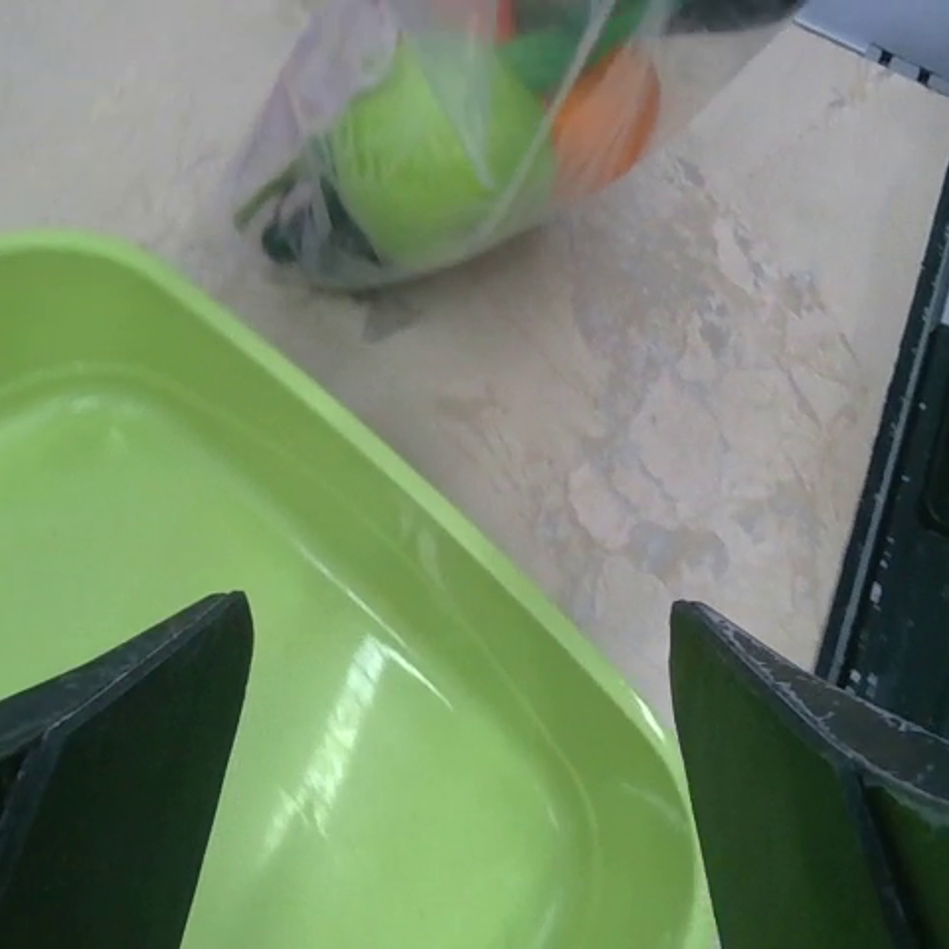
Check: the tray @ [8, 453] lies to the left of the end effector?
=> Yep
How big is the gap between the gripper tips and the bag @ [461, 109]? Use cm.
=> 21 centimeters
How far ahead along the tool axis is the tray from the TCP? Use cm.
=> 16 centimeters
